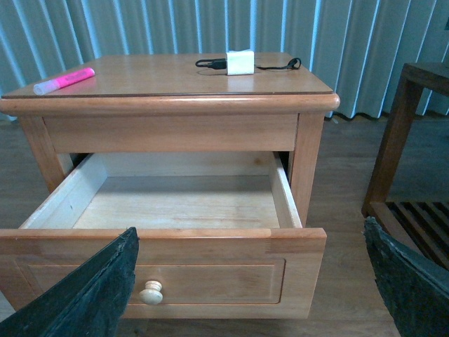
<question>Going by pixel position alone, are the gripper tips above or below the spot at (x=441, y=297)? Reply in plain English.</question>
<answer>In the photo, the gripper tips are above the spot at (x=441, y=297).</answer>
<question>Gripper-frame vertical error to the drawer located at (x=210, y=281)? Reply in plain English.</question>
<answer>For the arm to point straight at the drawer located at (x=210, y=281), its up/down shift in the end effector's frame is 19 cm down.</answer>
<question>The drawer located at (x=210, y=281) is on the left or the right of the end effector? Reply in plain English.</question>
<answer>Measured against the claw, the drawer located at (x=210, y=281) lies left.</answer>
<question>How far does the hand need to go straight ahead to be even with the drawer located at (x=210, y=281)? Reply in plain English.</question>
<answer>The forward offset of the drawer located at (x=210, y=281) from the gripper's fingertips along the gripper's axis is 13 cm.</answer>
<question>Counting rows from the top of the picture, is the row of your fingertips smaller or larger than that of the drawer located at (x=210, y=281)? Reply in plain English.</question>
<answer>The row number is smaller for the fingertips.</answer>
